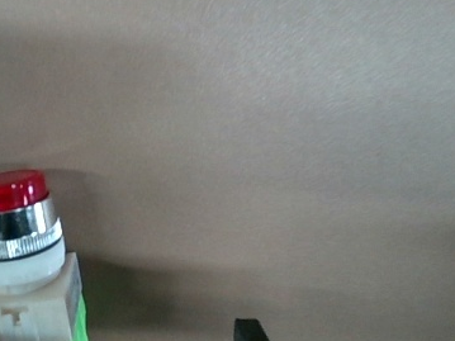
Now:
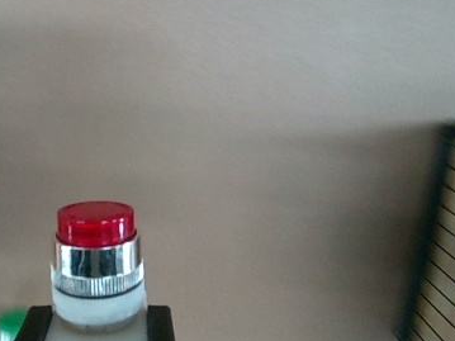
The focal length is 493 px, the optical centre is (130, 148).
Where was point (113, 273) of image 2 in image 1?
moved
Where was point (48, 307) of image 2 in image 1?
on the gripper
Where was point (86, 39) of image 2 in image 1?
[71, 50]
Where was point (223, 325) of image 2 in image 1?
out of view
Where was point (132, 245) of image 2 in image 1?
moved
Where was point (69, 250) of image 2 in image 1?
moved
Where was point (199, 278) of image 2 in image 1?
out of view
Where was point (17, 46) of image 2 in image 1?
out of view
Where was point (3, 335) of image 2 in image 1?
out of view
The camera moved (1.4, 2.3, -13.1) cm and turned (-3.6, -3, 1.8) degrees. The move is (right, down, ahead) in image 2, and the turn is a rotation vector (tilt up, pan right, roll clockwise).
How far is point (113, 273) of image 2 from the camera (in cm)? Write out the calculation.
Match in image 1: it moved, so can't triangulate
Depth by eye ≈ 14.2 cm
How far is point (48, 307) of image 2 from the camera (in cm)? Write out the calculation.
Match in image 1: it moves with the camera, so can't triangulate
Depth by eye ≈ 15.8 cm
